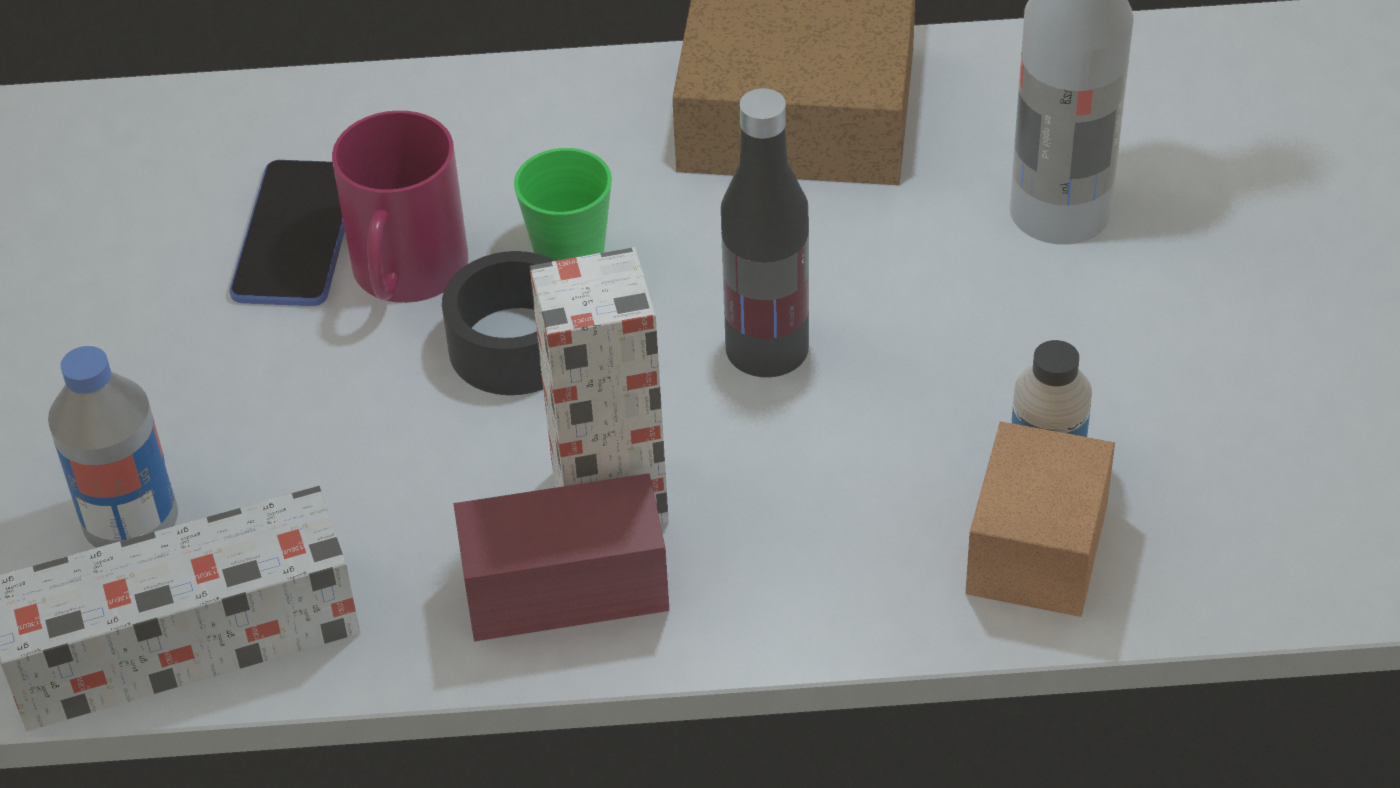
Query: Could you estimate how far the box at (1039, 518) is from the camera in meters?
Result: roughly 1.69 metres
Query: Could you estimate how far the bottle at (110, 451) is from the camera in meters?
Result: roughly 1.70 metres
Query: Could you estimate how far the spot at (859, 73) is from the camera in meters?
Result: roughly 1.97 metres
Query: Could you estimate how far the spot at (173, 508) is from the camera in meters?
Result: roughly 1.79 metres
